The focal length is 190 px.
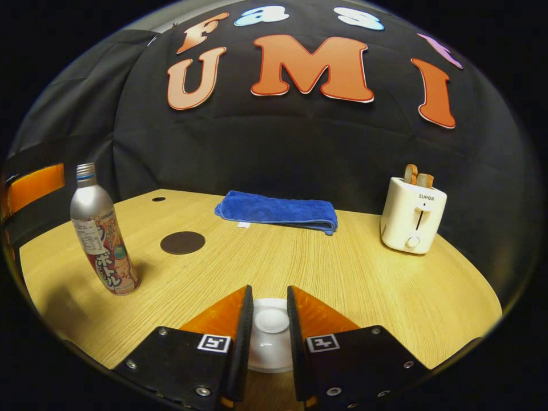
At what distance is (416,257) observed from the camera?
292mm

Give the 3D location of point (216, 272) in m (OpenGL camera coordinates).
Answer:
(-0.091, -0.121, -0.263)

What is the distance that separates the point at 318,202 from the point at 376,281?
1.136ft

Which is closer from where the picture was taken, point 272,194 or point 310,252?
point 310,252

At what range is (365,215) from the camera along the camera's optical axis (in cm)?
54.1

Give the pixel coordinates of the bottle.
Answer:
(98,231)

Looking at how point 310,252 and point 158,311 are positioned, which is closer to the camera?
point 158,311

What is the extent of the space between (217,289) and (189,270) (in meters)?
0.07

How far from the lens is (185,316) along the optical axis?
0.17m

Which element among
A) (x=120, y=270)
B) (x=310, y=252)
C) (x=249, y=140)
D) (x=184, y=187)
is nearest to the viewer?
(x=120, y=270)

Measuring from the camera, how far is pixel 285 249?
1.132 feet

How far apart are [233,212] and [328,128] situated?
0.38 metres

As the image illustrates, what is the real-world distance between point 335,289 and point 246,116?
560 mm

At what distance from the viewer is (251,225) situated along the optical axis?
1.465 ft

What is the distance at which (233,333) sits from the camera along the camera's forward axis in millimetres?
77

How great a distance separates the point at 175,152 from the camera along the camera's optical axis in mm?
600

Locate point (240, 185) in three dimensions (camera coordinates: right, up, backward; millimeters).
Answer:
(-117, 80, -617)

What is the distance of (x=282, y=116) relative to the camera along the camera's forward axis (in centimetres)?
47.8
